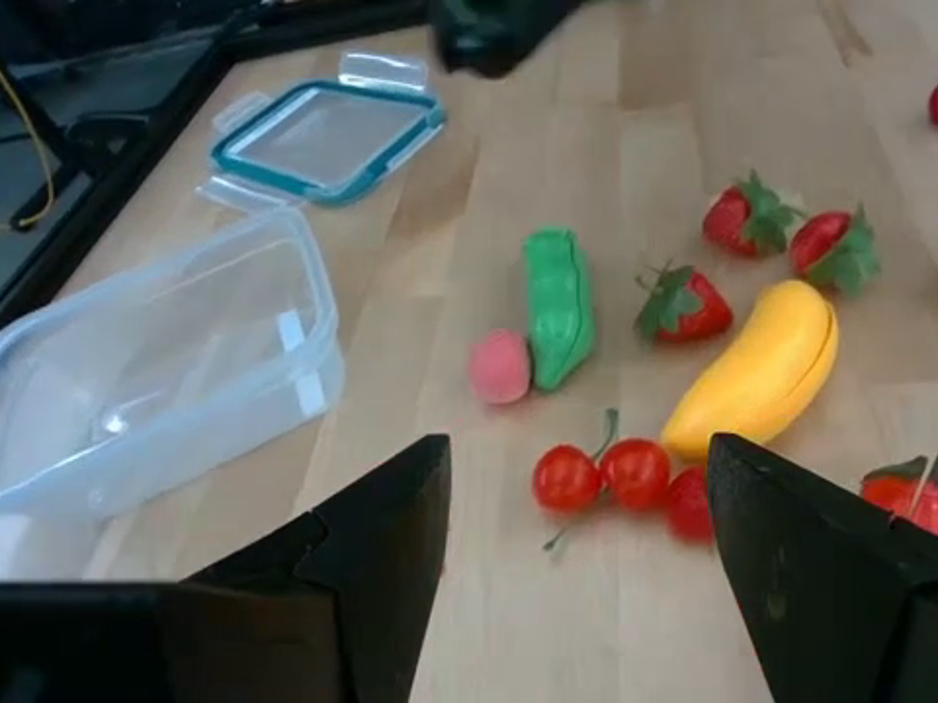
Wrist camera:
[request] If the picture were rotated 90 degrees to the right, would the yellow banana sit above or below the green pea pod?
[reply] Below
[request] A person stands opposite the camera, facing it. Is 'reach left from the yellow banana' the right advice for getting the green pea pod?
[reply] No
